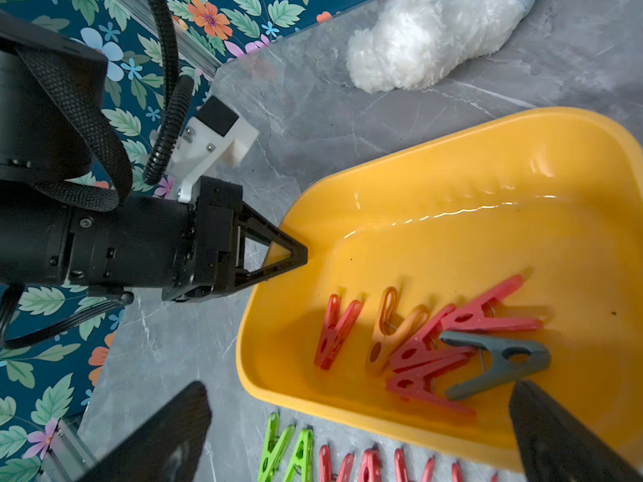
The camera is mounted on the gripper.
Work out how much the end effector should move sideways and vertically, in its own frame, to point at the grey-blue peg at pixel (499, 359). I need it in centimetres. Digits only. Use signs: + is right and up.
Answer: 9.9, -8.1
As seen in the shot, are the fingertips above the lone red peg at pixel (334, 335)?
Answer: no
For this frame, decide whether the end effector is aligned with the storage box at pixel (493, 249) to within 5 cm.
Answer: no
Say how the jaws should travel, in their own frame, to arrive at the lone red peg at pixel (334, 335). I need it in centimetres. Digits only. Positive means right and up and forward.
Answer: -1.5, -12.5, 14.8
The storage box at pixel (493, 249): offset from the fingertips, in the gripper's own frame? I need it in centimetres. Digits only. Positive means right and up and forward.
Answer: 11.2, -3.9, 14.8
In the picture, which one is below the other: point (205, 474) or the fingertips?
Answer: point (205, 474)
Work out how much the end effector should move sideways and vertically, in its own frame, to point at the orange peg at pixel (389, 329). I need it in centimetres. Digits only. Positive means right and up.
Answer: 3.3, -10.9
